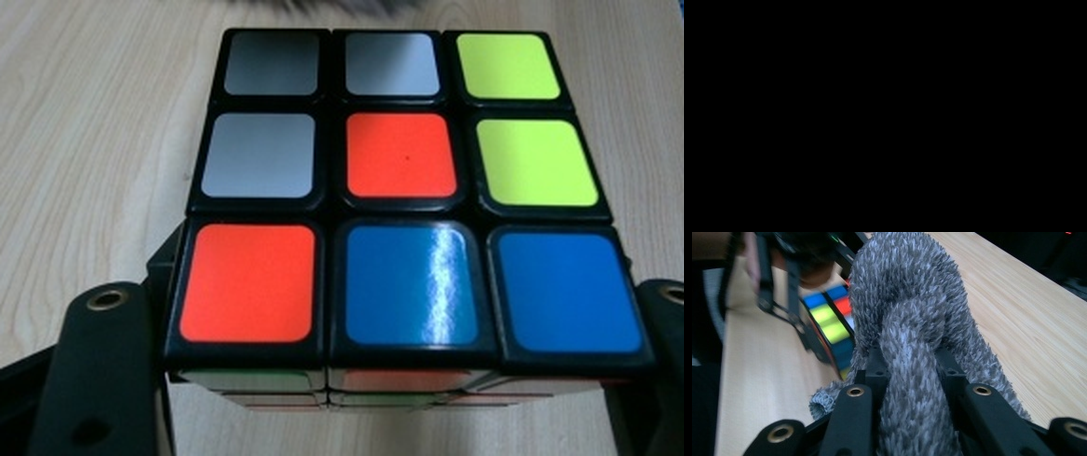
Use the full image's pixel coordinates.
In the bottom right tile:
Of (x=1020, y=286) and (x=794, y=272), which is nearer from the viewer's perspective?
(x=794, y=272)

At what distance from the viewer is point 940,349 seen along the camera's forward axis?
0.304 ft

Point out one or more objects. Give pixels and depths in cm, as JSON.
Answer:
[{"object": "cloth", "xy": [916, 335], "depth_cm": 8.2}, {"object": "cube", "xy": [828, 320], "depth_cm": 14.8}]

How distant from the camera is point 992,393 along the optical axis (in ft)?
0.221

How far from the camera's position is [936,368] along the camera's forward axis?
8.1cm

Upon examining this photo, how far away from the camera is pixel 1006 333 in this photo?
0.312 m

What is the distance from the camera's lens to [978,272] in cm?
42.4

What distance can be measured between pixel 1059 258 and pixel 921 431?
1756 millimetres

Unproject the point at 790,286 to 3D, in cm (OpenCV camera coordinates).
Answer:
(-7.6, -4.4, 15.5)

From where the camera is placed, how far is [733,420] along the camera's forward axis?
0.198 metres

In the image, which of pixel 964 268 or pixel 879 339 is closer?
pixel 879 339

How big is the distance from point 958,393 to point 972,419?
15 mm

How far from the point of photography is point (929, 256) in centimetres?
9.2

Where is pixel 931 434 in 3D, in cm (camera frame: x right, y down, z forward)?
(1.3, 2.8, 6.2)

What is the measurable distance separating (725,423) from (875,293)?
0.211 m

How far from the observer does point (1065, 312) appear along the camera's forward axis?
36.0 centimetres

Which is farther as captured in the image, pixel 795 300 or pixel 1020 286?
pixel 1020 286

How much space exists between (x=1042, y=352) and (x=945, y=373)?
297 millimetres
